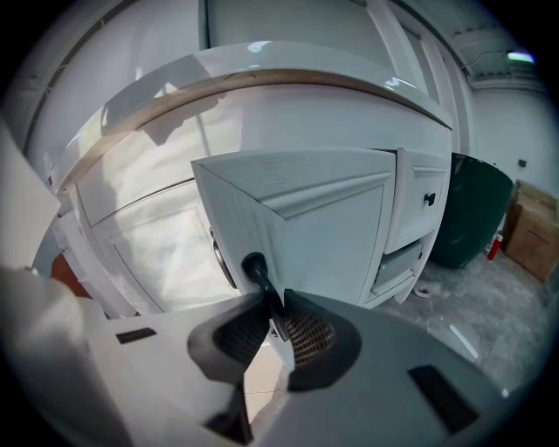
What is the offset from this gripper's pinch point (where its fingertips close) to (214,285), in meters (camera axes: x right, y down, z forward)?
(-0.108, 0.053, 0.099)

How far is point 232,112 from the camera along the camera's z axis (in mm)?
116

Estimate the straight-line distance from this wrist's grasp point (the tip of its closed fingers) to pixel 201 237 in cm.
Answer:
12.5

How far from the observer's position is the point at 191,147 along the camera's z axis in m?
0.123

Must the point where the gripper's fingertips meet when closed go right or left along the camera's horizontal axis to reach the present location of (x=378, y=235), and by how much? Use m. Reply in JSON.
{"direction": "right", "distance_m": 0.200}

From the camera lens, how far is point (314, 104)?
0.406ft

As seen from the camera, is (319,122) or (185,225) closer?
(319,122)

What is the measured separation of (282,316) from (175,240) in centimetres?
17.6

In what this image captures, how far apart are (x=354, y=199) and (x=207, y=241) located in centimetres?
22.4

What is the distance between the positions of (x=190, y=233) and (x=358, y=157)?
256 mm

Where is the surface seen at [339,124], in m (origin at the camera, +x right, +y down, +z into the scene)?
(0.076, -0.129, 0.137)

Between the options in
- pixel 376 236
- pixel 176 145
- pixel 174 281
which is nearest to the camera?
pixel 176 145

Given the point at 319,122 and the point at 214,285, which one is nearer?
the point at 319,122

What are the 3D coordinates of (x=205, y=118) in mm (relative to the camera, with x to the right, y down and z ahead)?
(-83, -119, 112)

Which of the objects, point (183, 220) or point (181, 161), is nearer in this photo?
point (181, 161)

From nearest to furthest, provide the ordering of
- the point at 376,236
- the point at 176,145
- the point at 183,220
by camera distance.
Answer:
the point at 176,145 → the point at 183,220 → the point at 376,236

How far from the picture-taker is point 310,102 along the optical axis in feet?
0.402

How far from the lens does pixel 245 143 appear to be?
0.436 ft

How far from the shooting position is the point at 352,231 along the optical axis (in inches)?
8.14

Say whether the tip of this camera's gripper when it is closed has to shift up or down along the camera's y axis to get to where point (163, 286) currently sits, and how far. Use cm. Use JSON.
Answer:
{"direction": "down", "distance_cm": 6.6}

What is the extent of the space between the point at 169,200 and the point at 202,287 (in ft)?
0.520

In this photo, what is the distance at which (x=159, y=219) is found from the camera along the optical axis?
0.478 ft

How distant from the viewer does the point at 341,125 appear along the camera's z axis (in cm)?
13.8

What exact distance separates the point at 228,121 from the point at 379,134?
209mm

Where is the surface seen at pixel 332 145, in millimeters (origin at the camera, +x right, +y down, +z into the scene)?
(67, -101, 148)

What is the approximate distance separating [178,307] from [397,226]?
0.496 metres

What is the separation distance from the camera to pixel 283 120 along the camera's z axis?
128mm
